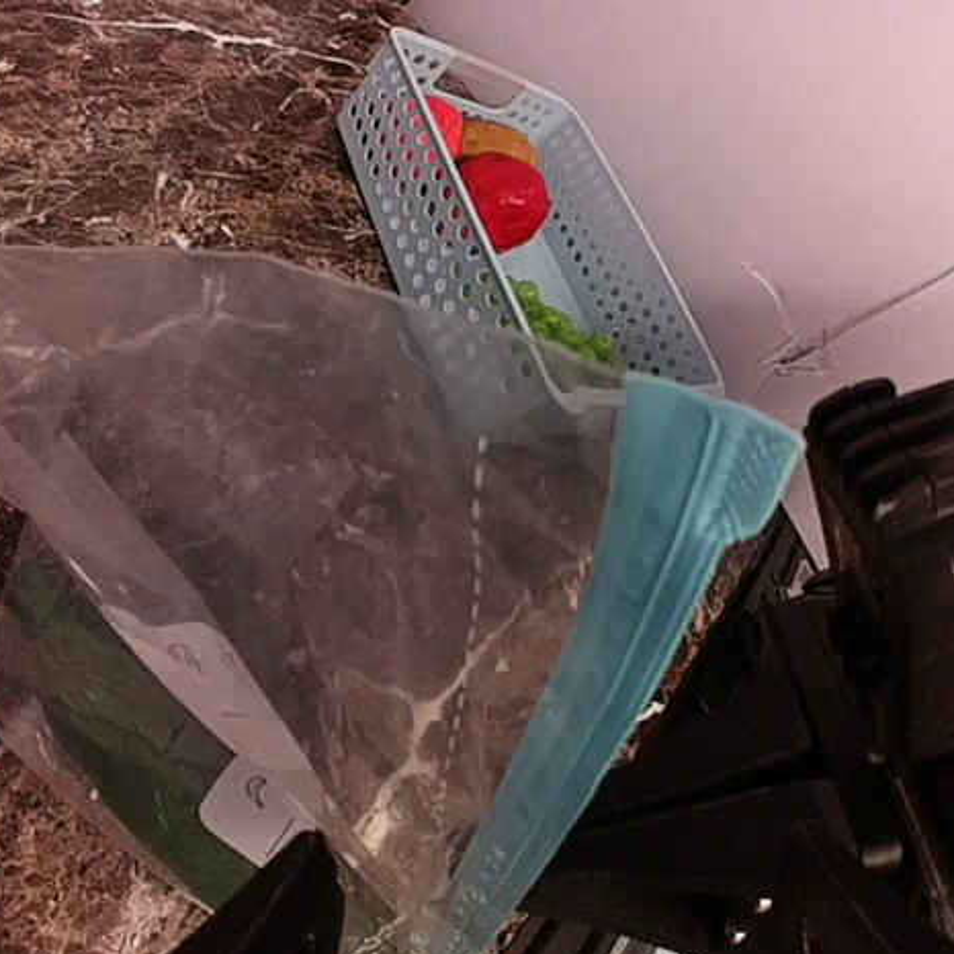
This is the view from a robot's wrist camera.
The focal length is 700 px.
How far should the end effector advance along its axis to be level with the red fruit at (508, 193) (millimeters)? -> Around 413 millimeters to go.
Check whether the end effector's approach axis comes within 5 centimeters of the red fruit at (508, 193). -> no
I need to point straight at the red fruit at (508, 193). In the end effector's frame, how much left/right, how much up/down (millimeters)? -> Shift 27 millimeters to the left and 92 millimeters up.
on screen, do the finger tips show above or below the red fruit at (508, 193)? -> In the photo, the finger tips are below the red fruit at (508, 193).
